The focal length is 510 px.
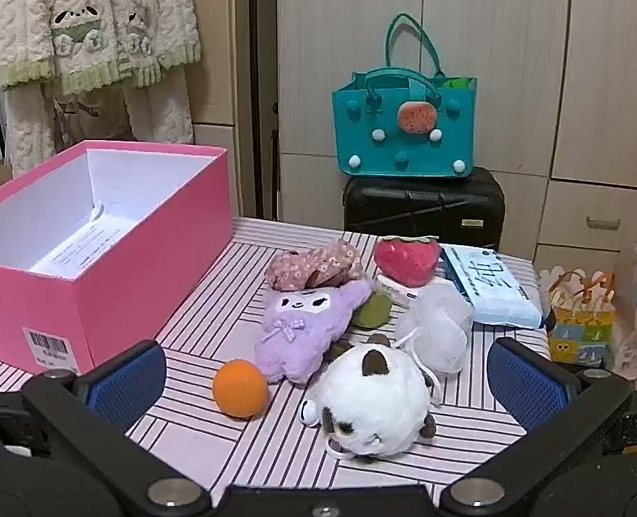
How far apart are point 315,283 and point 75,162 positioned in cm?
33.9

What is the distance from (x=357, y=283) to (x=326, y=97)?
0.85 m

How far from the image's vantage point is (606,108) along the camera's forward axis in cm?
103.8

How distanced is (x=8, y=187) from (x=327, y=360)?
35.7 cm

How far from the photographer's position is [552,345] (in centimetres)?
124.2

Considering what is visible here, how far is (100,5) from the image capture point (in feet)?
3.08

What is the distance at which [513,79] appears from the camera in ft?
3.49

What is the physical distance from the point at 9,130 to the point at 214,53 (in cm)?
59.3

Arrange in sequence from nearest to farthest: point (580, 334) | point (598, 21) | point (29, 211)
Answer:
1. point (29, 211)
2. point (598, 21)
3. point (580, 334)

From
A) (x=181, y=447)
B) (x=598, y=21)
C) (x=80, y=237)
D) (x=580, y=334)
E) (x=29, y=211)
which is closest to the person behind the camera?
(x=181, y=447)

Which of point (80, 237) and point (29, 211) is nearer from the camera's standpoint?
point (29, 211)

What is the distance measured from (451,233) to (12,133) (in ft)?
3.20

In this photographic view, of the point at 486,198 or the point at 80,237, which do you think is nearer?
the point at 80,237

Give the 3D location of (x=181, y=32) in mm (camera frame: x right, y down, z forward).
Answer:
(-338, -550, 1136)

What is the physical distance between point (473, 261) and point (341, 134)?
61.1 cm

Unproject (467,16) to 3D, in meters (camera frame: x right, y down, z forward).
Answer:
(0.334, -0.537, 1.018)

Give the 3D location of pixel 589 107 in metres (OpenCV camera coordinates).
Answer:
(0.640, -0.349, 1.050)

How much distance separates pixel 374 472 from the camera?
31.7 cm

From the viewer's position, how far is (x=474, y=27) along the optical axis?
1.03 metres

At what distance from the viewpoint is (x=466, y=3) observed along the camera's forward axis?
1003mm

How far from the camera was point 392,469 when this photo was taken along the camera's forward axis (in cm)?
31.8

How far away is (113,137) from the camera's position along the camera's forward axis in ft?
4.76

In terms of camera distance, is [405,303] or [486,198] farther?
[486,198]
